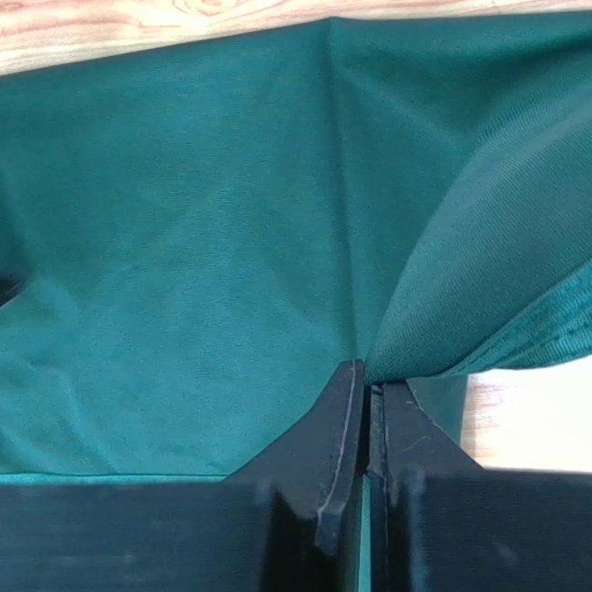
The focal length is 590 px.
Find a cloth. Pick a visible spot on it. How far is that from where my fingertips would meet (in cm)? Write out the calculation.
Where the fingertips would meet: at (362, 373), depth ≈ 14.9 cm
Cloth: at (231, 223), depth ≈ 30.0 cm
Forward = object depth - fingertip depth = 30.0 - 14.9 = 15.1 cm
Right of the fingertips ≈ -6.7 cm
Down from the fingertips ≈ -5.9 cm
Total distance = √(forward² + right² + down²) = √(15.1² + (-6.7)² + (-5.9)²) = 17.5 cm
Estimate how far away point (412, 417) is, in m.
0.105
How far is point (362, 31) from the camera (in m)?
0.264
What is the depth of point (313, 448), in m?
0.090
